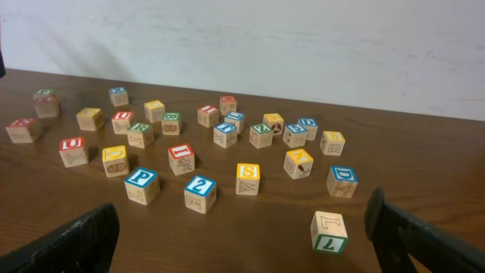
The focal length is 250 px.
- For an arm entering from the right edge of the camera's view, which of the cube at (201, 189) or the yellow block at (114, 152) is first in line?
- The cube
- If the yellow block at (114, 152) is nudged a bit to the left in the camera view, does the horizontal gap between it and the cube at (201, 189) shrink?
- No
